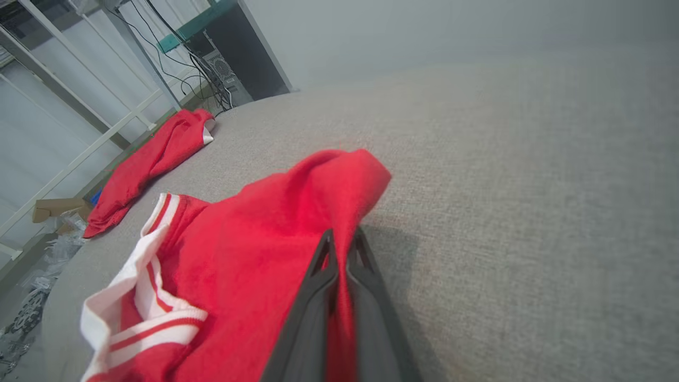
What distance is pixel (58, 44) from the camera at?

Close to 50.4 in.

which one is more distant pixel (496, 101) or pixel (600, 353)

Looks like pixel (496, 101).

What depth would a depth sensor at the camera report for pixel (45, 159)?

About 54.4 in from the camera.

